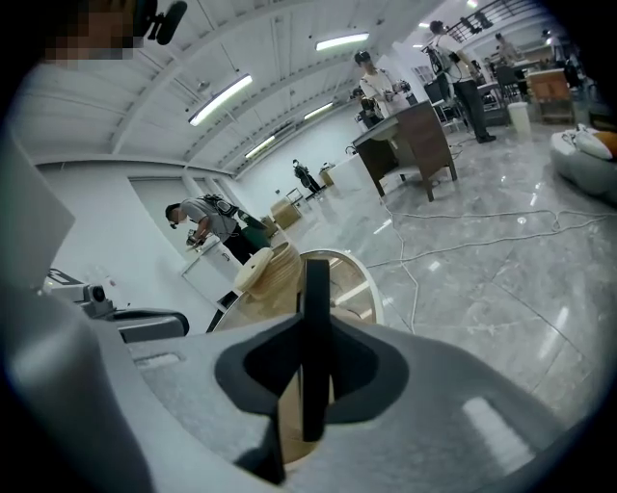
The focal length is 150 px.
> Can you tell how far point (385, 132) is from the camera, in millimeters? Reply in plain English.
The estimated depth of point (385, 132) from the camera is 1042 millimeters.
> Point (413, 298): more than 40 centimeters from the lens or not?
yes
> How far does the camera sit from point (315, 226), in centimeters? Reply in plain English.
Point (315, 226) is at a depth of 238 centimeters.
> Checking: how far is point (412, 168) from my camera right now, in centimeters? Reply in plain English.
Point (412, 168) has a depth from the camera of 124 centimeters.
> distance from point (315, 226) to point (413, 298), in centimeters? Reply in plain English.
The actual distance between point (315, 226) and point (413, 298) is close to 193 centimeters.
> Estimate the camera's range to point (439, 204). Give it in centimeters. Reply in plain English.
Point (439, 204) is at a depth of 92 centimeters.
